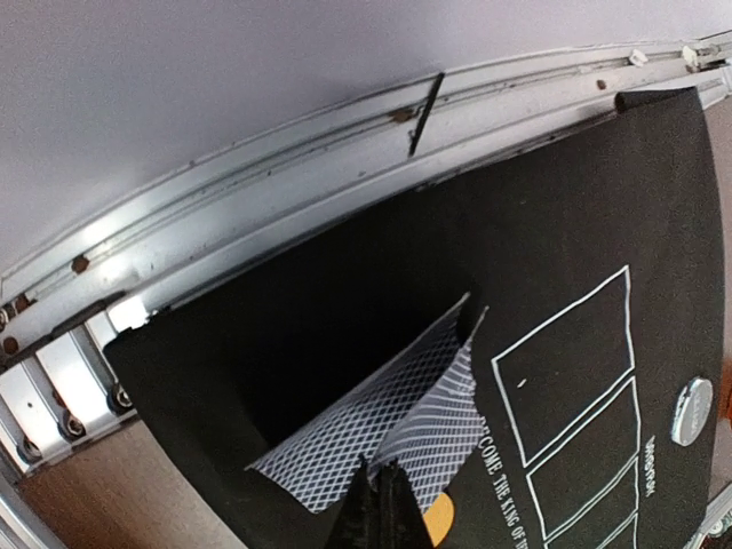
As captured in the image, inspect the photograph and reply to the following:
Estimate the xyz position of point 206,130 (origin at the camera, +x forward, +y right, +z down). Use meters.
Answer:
(0.145, -0.073, -0.066)

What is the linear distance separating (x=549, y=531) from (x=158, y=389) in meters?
0.23

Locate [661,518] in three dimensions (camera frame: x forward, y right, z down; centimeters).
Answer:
(25.8, 28.0, 22.9)

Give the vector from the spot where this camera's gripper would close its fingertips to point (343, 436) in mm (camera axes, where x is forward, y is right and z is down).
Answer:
(23, -12, -4)

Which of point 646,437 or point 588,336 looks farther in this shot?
point 646,437

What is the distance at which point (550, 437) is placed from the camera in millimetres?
176

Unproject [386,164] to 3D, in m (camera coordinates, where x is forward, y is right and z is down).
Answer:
(0.183, 0.004, -0.060)

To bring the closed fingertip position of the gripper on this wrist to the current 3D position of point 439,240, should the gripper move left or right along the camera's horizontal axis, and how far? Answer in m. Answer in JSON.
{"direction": "right", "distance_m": 0.021}

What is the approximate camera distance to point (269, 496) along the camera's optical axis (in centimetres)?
11.9

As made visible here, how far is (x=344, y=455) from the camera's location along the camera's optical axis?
11.8 cm

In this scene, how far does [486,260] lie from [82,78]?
162 mm

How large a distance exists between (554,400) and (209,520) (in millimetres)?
167

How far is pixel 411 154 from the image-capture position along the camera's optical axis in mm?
185

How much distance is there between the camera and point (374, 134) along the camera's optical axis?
0.598 feet

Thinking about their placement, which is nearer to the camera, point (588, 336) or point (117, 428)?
point (117, 428)

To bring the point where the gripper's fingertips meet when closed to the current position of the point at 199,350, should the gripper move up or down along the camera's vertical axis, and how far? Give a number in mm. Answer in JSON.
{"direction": "up", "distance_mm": 33}

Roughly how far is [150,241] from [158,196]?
0.02 metres

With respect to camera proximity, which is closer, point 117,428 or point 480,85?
point 117,428

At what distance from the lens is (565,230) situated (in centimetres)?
15.6

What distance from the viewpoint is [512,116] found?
0.672ft

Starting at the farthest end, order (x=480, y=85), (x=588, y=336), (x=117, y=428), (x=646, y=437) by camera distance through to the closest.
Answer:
(x=646, y=437)
(x=480, y=85)
(x=588, y=336)
(x=117, y=428)

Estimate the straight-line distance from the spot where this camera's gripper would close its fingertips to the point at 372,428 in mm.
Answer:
27

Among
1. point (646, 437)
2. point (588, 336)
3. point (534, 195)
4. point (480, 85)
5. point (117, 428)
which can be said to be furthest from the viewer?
point (646, 437)

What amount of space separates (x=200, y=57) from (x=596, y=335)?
0.715 feet

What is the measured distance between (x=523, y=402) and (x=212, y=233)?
16.1 centimetres

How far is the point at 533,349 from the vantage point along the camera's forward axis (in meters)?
0.16

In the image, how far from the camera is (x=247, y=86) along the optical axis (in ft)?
0.45
